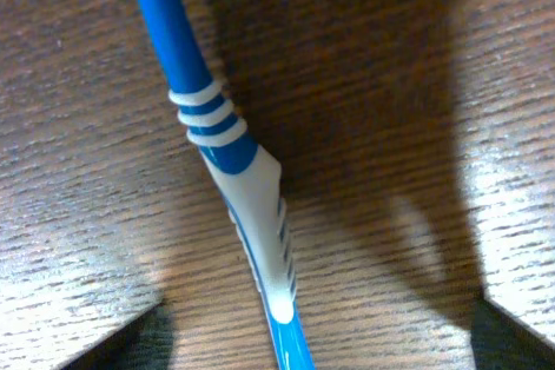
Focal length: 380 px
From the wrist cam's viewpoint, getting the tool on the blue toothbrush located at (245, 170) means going up.
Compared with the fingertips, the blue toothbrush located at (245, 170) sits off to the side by 1 centimeter left.
